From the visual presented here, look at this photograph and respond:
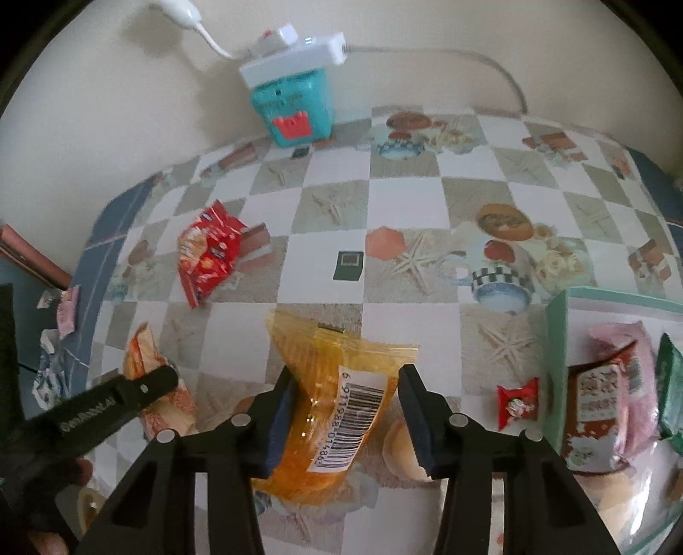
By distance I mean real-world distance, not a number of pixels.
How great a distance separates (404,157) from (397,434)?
9.49 inches

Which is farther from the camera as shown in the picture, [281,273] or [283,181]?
[283,181]

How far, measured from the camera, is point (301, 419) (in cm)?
9.5

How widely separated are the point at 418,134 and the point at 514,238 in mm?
161

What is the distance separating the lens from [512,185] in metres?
0.193

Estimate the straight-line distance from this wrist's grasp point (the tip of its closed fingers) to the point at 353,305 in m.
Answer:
0.063

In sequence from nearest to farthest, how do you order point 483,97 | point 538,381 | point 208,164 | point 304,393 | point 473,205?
point 304,393 < point 538,381 < point 473,205 < point 483,97 < point 208,164

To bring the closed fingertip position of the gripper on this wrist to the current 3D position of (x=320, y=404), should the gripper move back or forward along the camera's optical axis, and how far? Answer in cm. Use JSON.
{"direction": "back", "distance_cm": 3.5}

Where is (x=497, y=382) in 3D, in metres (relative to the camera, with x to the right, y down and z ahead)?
(0.096, 0.052, 0.141)

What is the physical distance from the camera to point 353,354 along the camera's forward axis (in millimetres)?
104

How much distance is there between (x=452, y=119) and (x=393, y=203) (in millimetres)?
166

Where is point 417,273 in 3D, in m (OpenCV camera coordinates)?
(0.050, -0.020, 0.181)

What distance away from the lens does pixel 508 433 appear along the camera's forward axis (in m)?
0.127

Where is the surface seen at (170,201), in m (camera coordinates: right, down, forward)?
(-0.257, -0.146, 0.302)

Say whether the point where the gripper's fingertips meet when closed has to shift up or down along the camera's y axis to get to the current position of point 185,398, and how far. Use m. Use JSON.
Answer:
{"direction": "down", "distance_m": 0.031}

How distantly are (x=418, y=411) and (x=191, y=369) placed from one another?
19.1 centimetres

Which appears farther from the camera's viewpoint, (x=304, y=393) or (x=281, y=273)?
(x=281, y=273)

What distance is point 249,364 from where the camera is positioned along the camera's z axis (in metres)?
0.182

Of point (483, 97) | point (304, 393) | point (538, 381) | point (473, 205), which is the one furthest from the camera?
point (483, 97)

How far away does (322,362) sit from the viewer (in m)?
0.102

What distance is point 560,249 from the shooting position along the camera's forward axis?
0.161 m

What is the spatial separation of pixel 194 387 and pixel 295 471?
137 millimetres

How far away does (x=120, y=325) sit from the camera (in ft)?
0.772

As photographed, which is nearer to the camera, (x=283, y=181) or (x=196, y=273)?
(x=196, y=273)

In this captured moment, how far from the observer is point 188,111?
26.7 cm

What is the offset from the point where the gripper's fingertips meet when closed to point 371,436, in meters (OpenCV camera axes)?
(0.014, 0.048, 0.018)

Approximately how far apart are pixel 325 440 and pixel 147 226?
0.390 m
